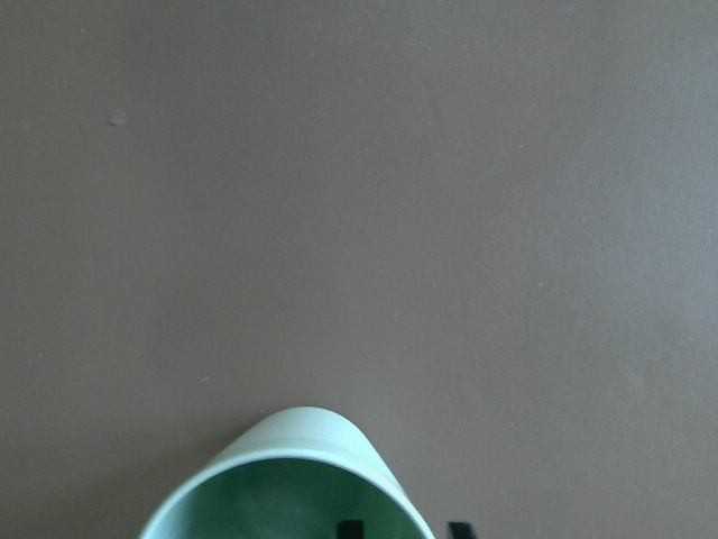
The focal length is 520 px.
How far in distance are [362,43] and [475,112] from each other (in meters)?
0.05

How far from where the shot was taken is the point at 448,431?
20.9cm

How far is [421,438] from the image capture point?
8.19 inches

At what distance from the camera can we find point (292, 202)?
0.21m

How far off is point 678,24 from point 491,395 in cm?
17.5

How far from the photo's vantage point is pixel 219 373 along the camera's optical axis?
0.669ft

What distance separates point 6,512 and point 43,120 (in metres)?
0.15

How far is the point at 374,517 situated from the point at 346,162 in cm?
13.9

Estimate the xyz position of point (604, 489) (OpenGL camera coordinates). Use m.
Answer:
(0.100, -0.091, -0.212)

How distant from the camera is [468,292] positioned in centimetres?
21.0

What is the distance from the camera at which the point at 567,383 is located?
0.695 ft

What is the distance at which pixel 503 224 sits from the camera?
21.2 centimetres

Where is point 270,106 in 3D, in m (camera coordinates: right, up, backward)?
(-0.036, 0.065, -0.207)

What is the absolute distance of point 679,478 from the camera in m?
0.21

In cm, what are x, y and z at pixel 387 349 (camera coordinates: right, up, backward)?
(1.1, -3.3, -20.8)

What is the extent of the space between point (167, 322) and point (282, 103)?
0.321ft

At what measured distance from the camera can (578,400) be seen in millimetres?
212

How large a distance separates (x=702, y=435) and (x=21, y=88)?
30.9 centimetres
